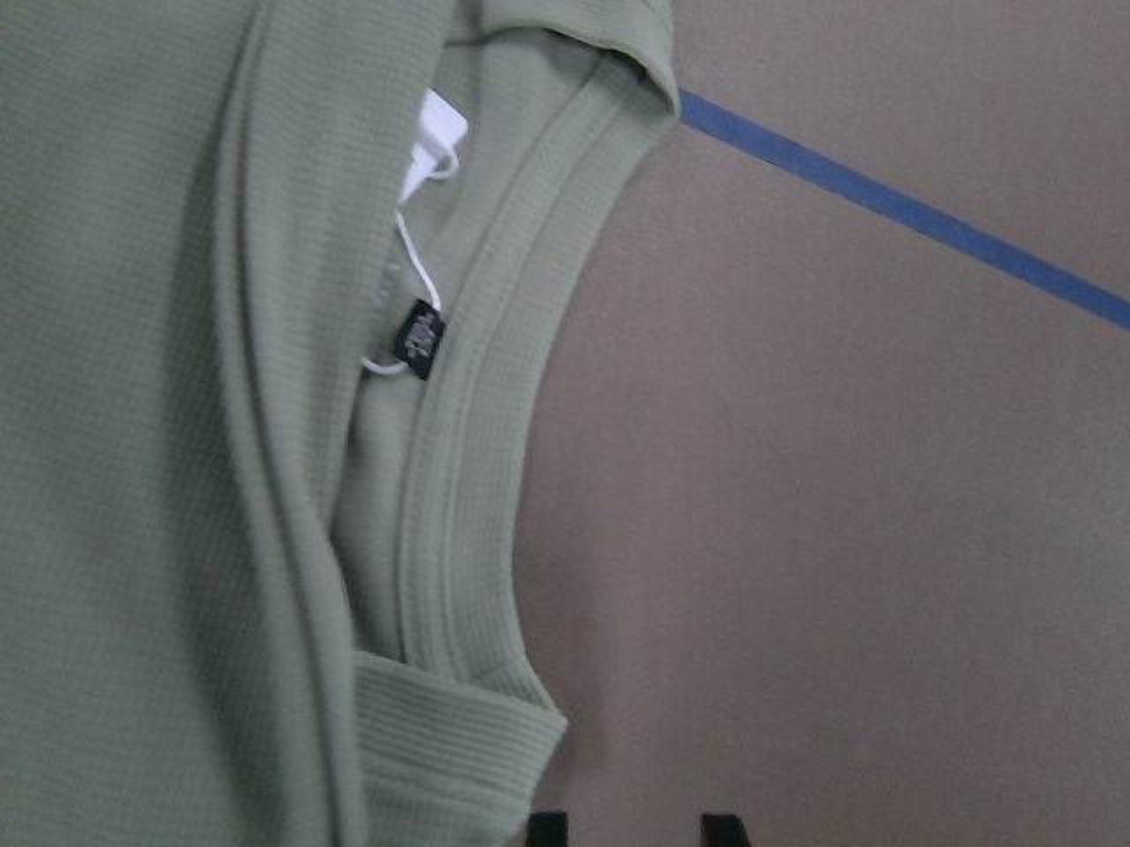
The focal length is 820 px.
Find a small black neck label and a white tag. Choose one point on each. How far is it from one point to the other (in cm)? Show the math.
Small black neck label: pixel (421, 334), depth ≈ 18.5 cm
White tag: pixel (442, 127), depth ≈ 20.1 cm
Offset across the image ≈ 5.3 cm
Depth offset = 20.1 - 18.5 = 1.6 cm
Distance = √(offset across the image² + depth offset²) = √(5.3² + 1.6²) = 5.5 cm
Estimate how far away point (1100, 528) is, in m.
0.256
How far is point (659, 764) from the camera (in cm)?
19.3
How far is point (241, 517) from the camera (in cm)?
16.6
